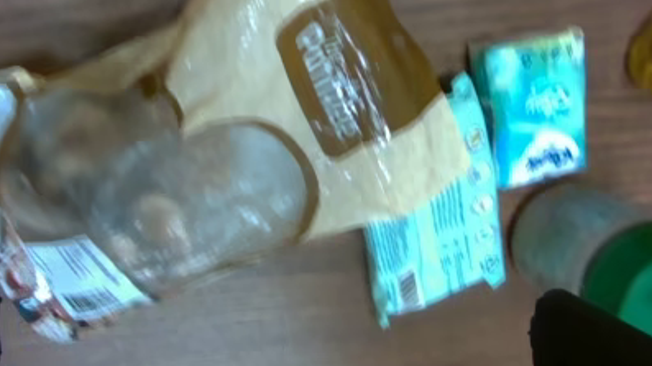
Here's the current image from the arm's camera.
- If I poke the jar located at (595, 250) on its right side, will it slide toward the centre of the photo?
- Yes.
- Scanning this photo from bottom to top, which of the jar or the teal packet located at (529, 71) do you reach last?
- The teal packet.
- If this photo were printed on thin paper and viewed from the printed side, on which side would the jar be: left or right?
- Right.
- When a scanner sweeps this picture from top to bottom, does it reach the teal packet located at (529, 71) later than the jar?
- No.
